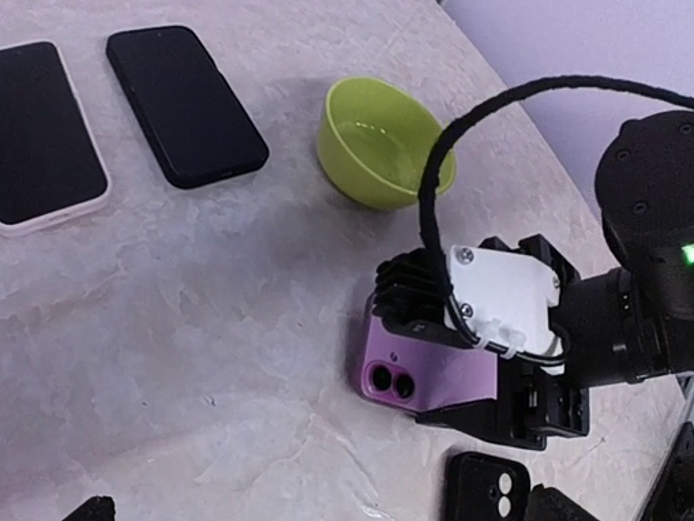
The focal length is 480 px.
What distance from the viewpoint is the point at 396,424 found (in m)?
0.291

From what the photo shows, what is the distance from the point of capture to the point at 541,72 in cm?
65.6

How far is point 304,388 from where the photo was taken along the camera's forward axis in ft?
0.892

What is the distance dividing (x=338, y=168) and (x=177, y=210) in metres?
0.110

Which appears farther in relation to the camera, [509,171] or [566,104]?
[566,104]

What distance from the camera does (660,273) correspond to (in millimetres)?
146

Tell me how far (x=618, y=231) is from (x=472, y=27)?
27.33 inches

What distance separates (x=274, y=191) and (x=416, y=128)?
0.440 feet

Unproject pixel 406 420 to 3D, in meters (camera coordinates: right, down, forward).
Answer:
(0.039, 0.102, 0.296)

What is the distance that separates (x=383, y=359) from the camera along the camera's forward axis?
0.935 ft

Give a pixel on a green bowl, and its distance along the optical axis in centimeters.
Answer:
(386, 141), 39.0 centimeters

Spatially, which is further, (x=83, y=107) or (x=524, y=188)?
(x=524, y=188)

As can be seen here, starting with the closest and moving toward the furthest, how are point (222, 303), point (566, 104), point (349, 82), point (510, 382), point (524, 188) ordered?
1. point (510, 382)
2. point (222, 303)
3. point (349, 82)
4. point (524, 188)
5. point (566, 104)

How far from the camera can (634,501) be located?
384 millimetres

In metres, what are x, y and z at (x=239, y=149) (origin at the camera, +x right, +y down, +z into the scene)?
(-0.072, -0.075, 0.313)

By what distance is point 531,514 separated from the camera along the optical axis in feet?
0.297

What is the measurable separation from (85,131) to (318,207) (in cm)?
16.7

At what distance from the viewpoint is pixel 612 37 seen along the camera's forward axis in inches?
21.89
